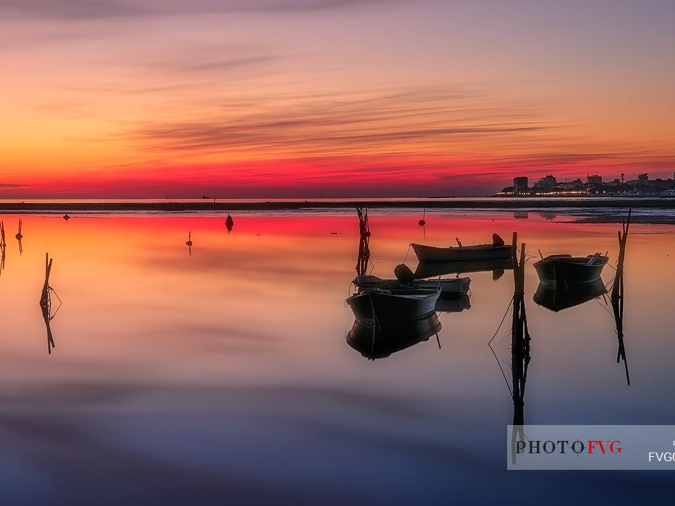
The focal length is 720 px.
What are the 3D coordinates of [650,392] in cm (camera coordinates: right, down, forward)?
(632, 282, 1458)

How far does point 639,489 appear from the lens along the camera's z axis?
32.9 ft

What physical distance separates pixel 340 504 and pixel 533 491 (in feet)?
8.94

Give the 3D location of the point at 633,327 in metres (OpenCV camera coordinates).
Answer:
(8.72, 2.21, 21.27)

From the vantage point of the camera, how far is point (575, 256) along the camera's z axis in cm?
4124

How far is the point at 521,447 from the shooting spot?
11596 mm

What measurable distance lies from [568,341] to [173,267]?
2396 centimetres

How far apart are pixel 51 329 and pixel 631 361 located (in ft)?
52.4

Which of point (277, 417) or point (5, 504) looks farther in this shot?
point (277, 417)

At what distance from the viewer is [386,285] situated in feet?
73.2

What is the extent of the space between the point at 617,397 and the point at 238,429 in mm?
7434

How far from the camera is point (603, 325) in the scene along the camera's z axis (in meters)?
21.9

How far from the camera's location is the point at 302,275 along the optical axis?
1353 inches

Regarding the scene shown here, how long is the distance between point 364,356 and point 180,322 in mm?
7383

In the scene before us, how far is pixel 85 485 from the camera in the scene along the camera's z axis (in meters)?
10.0

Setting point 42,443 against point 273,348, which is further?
point 273,348

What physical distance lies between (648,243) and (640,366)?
3559 centimetres

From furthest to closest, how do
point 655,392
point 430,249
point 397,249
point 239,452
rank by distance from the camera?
1. point 397,249
2. point 430,249
3. point 655,392
4. point 239,452

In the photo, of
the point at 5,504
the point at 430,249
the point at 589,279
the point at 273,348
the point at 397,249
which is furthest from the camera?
the point at 397,249

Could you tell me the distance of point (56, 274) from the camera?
35046mm

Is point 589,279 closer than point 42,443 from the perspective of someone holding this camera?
No

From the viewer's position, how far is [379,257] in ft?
144

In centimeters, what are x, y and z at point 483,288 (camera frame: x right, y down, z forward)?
(628, 151, 3099)
